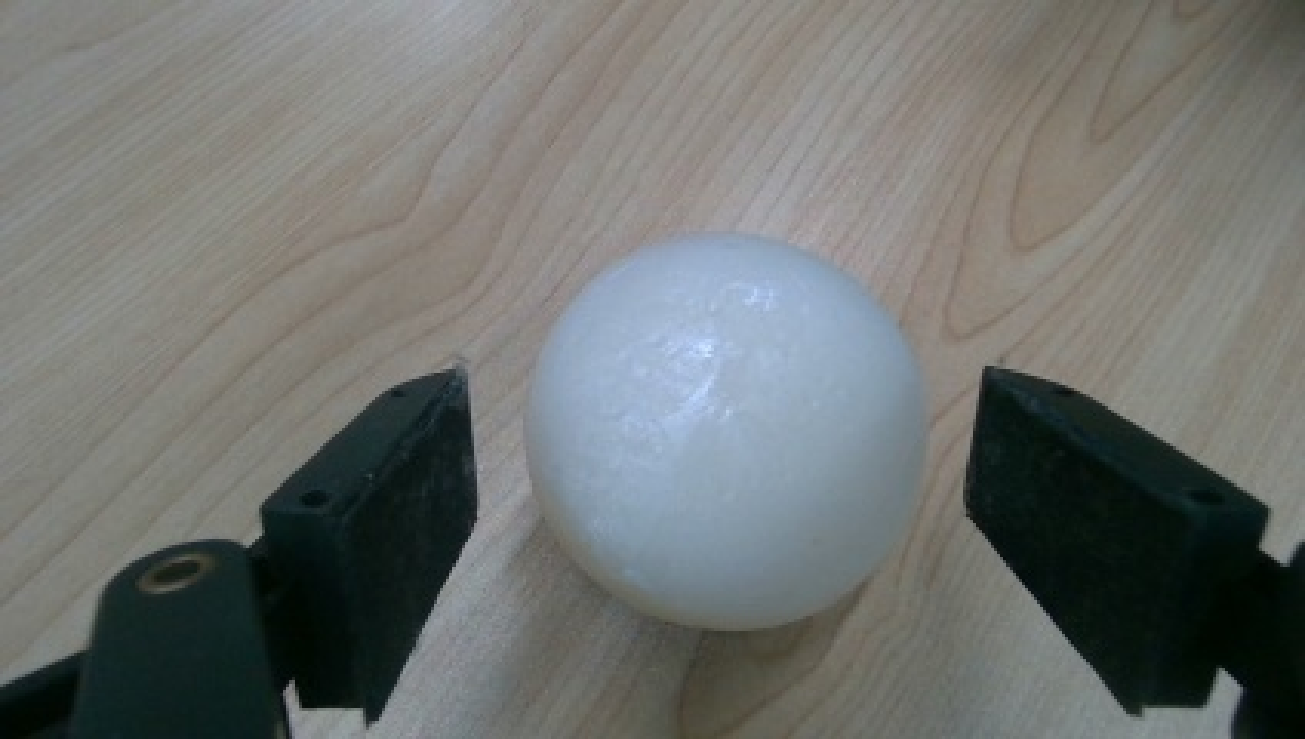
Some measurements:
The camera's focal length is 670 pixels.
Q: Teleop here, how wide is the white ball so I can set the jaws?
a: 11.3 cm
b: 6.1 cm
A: b: 6.1 cm
